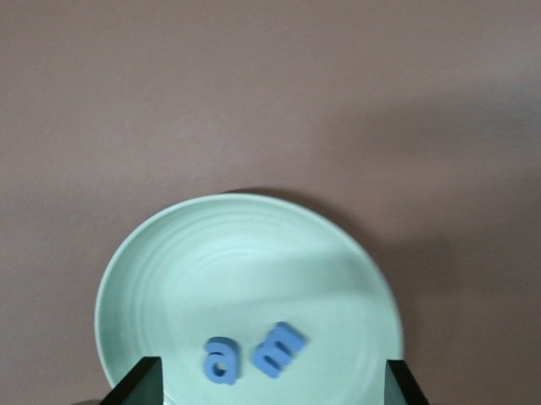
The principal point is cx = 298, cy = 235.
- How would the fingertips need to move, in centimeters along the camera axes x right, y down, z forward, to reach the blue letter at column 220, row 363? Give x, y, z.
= [-4.5, 3.0, 10.6]
